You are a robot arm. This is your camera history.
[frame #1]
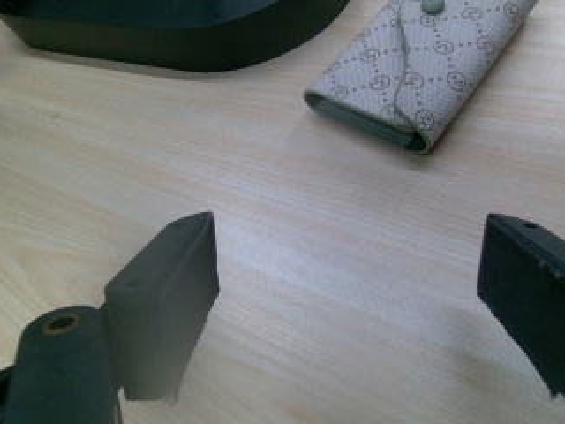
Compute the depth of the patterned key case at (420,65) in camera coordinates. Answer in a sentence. From the viewpoint of this photo, the patterned key case at (420,65) is 15 centimeters away.
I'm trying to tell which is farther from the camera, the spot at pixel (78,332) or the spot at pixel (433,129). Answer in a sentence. Of the spot at pixel (78,332) and the spot at pixel (433,129), the one sitting further away is the spot at pixel (433,129).
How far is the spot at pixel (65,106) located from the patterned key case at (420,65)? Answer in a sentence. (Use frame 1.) The actual distance between the spot at pixel (65,106) and the patterned key case at (420,65) is close to 22 centimeters.
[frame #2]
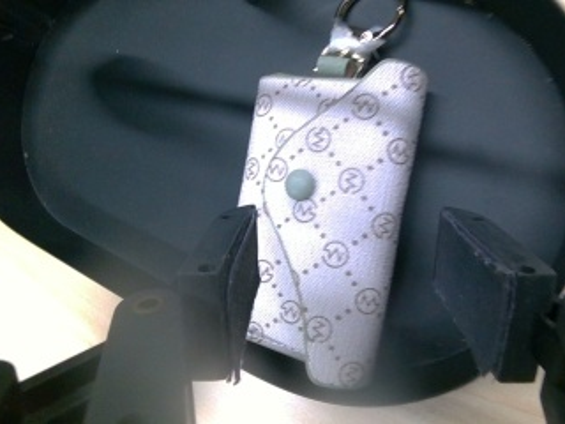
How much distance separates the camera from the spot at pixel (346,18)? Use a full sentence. The distance from the camera to the spot at pixel (346,18) comes out to 15 centimeters.
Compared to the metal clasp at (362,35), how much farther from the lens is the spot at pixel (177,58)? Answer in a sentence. From the camera, the spot at pixel (177,58) is more distant than the metal clasp at (362,35) by 5 centimeters.
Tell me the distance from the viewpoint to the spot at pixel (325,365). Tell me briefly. The spot at pixel (325,365) sits 12 centimeters from the camera.
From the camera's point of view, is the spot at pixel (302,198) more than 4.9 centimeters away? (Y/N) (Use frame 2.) Y.
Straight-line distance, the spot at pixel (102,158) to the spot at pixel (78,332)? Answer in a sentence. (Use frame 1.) The spot at pixel (102,158) and the spot at pixel (78,332) sit about 18 centimeters from each other.
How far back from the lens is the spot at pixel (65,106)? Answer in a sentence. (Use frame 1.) The camera is separated from the spot at pixel (65,106) by 25 centimeters.
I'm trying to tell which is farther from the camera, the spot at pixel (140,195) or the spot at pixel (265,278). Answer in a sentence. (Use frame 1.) Checking the spot at pixel (140,195) against the spot at pixel (265,278), the farther from the camera turns out to be the spot at pixel (140,195).
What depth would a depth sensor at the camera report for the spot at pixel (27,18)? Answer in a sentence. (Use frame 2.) The range from the camera to the spot at pixel (27,18) is 22 centimeters.
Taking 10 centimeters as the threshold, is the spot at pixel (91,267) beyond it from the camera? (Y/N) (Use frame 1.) Y.
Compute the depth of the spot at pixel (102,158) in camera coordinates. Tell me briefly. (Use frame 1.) The spot at pixel (102,158) sits 22 centimeters from the camera.
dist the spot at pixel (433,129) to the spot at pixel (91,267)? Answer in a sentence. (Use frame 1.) The vector from the spot at pixel (433,129) to the spot at pixel (91,267) has a length of 16 centimeters.
